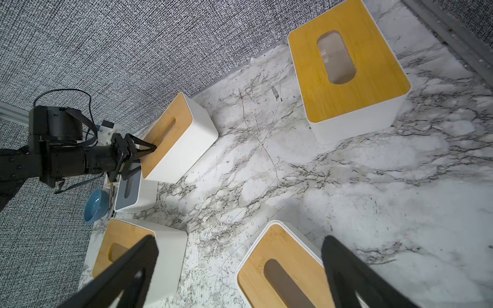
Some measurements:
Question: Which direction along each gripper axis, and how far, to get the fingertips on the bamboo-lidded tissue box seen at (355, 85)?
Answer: 16.7 cm to the right, 5.4 cm up, 20.5 cm forward

